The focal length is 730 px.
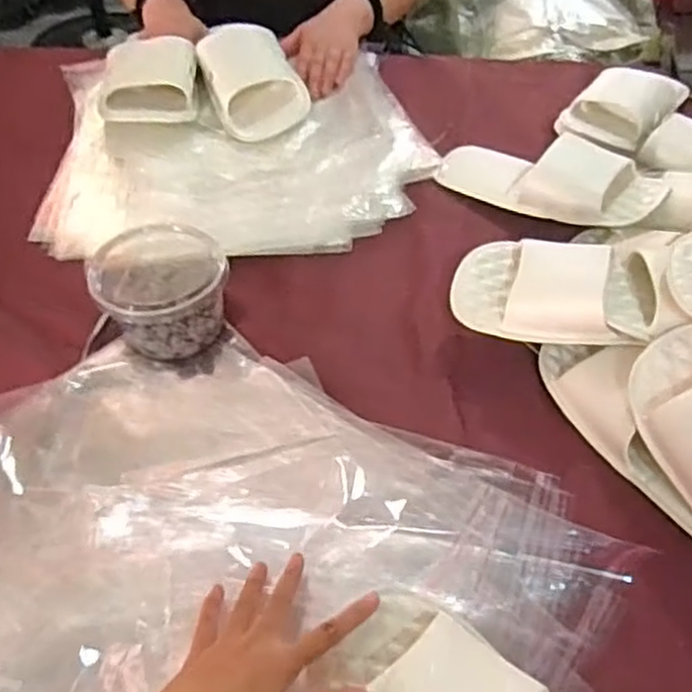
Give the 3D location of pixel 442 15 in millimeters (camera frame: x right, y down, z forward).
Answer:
(159, -514, 1167)

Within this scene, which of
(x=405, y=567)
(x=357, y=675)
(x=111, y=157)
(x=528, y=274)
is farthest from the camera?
(x=111, y=157)

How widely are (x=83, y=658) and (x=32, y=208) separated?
0.498 meters

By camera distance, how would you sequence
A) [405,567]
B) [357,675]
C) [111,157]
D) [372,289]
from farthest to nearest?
[111,157] → [372,289] → [405,567] → [357,675]

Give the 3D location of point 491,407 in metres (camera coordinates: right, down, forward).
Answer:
(0.133, 0.056, 0.641)

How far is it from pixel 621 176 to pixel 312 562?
517 mm

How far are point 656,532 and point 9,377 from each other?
1.858 ft

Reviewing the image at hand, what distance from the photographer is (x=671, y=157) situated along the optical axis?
31.16 inches

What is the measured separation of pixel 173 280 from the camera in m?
0.692

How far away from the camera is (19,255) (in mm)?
777

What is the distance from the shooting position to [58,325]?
0.716 meters

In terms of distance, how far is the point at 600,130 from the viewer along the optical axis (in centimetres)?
84.7

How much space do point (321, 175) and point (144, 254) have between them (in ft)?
0.827

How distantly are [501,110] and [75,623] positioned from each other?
742mm

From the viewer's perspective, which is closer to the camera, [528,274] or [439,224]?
[528,274]

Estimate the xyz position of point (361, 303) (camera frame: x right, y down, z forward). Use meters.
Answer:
(0.019, -0.040, 0.731)

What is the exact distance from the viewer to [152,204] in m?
0.803

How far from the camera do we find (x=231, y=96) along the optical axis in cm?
90.9

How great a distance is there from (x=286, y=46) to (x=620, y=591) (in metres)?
0.788

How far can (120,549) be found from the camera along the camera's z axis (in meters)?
0.563

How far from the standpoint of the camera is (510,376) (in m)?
0.658

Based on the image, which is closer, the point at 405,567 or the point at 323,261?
the point at 405,567
